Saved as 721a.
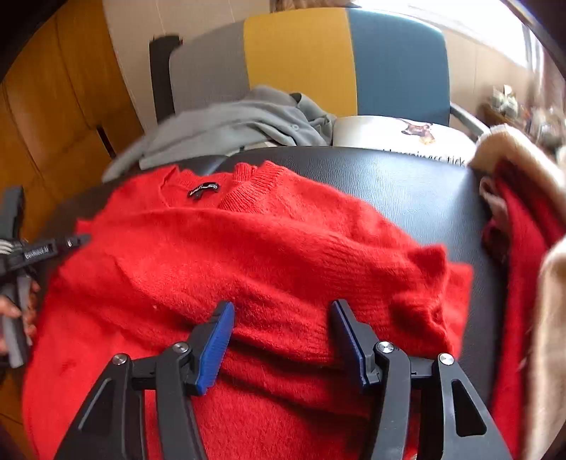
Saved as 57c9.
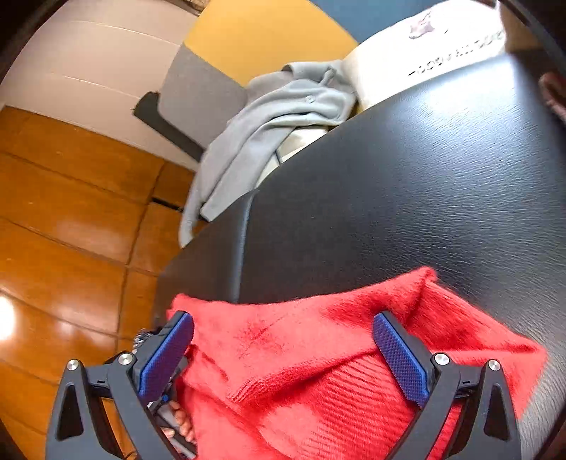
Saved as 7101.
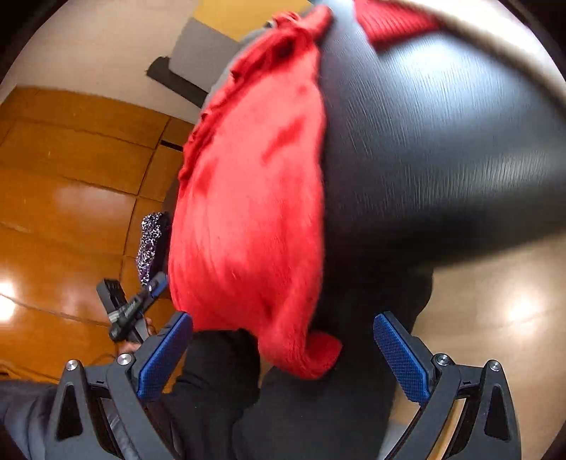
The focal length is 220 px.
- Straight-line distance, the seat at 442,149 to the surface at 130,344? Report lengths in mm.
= 508
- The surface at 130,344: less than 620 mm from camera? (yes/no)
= yes
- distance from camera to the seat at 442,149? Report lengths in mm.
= 75
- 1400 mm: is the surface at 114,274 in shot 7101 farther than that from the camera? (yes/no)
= no
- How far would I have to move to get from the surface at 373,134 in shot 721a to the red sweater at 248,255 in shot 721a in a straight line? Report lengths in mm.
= 507
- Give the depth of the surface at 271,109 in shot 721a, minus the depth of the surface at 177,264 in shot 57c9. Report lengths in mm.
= -82
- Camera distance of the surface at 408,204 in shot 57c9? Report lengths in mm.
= 135
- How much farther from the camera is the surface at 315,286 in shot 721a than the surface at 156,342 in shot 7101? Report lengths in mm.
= 44
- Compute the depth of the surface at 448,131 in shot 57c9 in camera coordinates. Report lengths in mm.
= 114
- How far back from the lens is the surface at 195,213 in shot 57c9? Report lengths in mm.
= 793
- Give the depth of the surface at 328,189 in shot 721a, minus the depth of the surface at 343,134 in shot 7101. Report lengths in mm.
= 63
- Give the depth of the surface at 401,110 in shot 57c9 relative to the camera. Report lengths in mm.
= 152
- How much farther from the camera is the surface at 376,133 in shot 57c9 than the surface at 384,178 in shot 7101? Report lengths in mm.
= 70
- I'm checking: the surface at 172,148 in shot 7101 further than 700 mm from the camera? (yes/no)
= yes
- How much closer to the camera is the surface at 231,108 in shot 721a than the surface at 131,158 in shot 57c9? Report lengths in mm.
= 540
